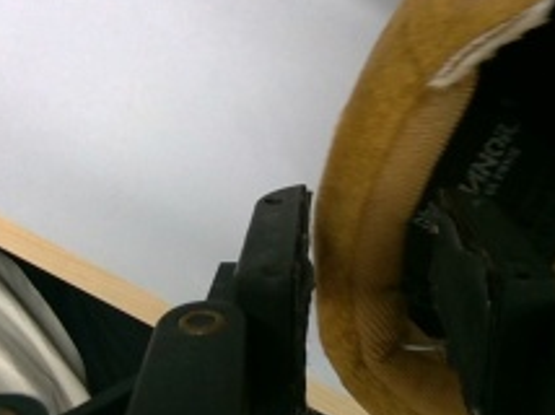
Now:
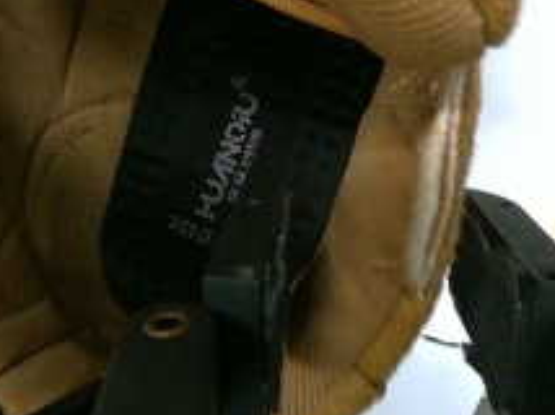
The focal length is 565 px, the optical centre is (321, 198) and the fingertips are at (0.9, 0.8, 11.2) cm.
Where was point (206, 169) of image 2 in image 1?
[460, 176]
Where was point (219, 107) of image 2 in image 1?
[481, 122]
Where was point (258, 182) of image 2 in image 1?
[503, 197]
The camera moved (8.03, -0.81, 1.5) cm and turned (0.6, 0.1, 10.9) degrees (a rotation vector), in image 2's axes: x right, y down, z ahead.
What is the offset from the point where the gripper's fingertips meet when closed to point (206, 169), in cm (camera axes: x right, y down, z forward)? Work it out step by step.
In image 1: (460, 176)
Lens distortion: small
With the camera's turn undone = (460, 176) rotated by (-0.6, -0.1, -10.9) degrees = (453, 156)
Parallax in x = 453 − 206 = 247 px
Pixels from centre = 453 − 321 = 132 px
Depth = (focal length × move right − pixels from centre × move ahead) ÷ parallax = (565 × 8.03 − 132 × 1.5) ÷ 247 = (4536.95 − 198) ÷ 247 = 4338.95 ÷ 247 = 17.6 cm
Right of the camera = (x − centre x) × depth ÷ focal length = (206 − 321) × 17.6 ÷ 565 = -3.6 cm
Down from the camera = (y − centre y) × depth ÷ focal length = (169 − 198) × 17.6 ÷ 565 = -0.9 cm
Offset = (right, down, depth) − fingertips = (-3.6, -0.9, 17.6) − (0.9, 0.8, 11.2) = (-4.5, -1.7, 6.4) cm
If I closed now, would that point be between the fingertips? no
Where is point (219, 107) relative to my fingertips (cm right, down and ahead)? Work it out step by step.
In image 1: (481, 122)
Lens distortion: small
With the camera's turn undone = (481, 122) rotated by (-0.6, -0.1, -10.9) degrees = (463, 99)
Parallax in x = 463 − 219 = 244 px
Pixels from centre = 463 − 321 = 142 px
Depth = (focal length × move right − pixels from centre × move ahead) ÷ parallax = (565 × 8.03 − 142 × 1.5) ÷ 244 = (4536.95 − 213) ÷ 244 = 4323.95 ÷ 244 = 17.7 cm
Right of the camera = (x − centre x) × depth ÷ focal length = (219 − 321) × 17.7 ÷ 565 = -3.2 cm
Down from the camera = (y − centre y) × depth ÷ focal length = (107 − 198) × 17.7 ÷ 565 = -2.9 cm
Offset = (right, down, depth) − fingertips = (-3.2, -2.9, 17.7) − (0.9, 0.8, 11.2) = (-4.1, -3.7, 6.5) cm
If I closed now, would that point be between the fingertips? no
